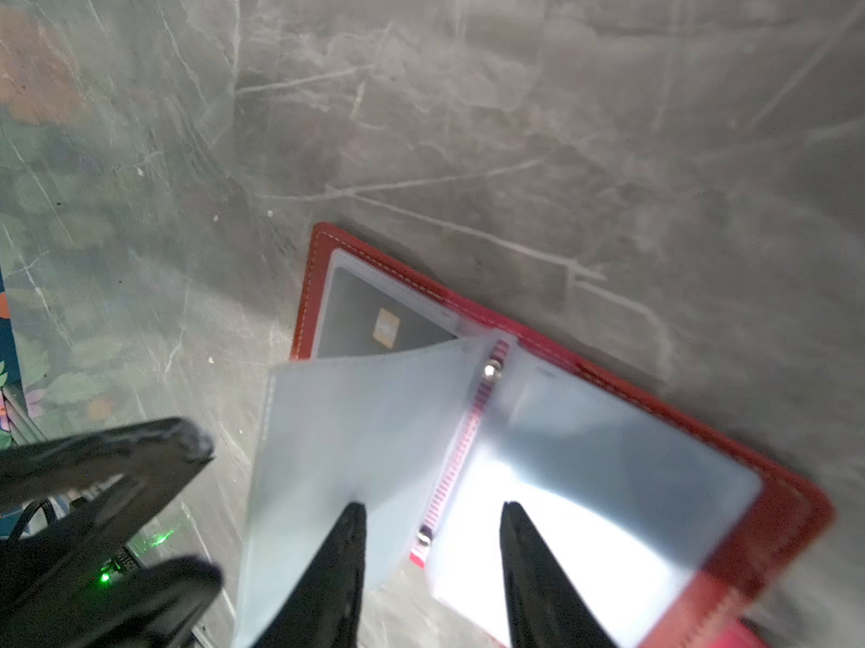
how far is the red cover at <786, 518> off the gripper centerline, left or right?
Right 8.5 centimetres
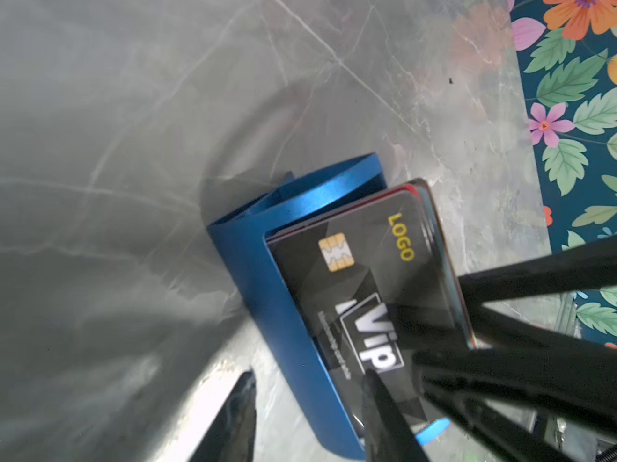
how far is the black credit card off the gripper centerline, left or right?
Right 1.3 centimetres
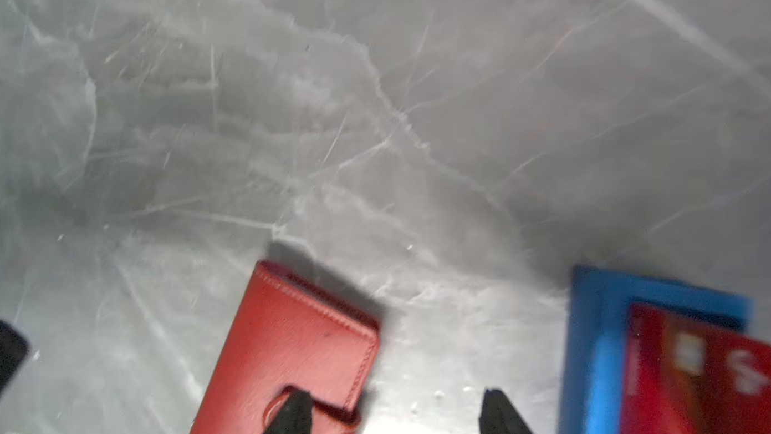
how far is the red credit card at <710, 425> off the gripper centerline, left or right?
Right 9.7 centimetres
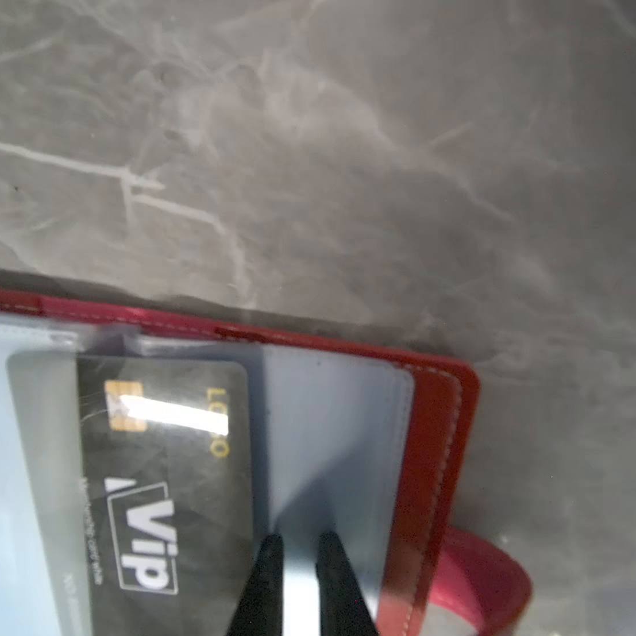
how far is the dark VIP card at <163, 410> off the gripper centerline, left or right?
Left 2.9 centimetres
